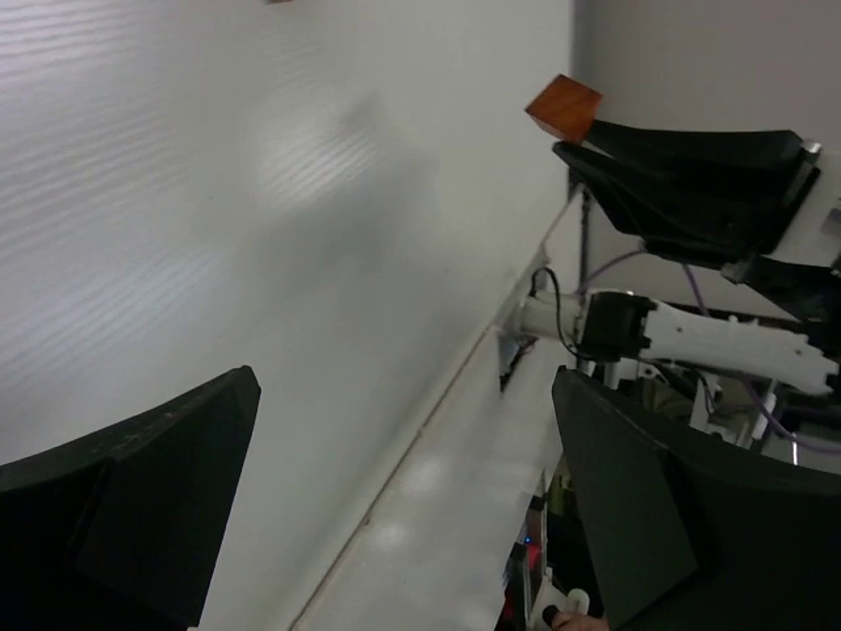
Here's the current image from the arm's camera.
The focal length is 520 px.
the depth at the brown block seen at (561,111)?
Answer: 28.5 cm from the camera.
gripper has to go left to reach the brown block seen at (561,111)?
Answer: No
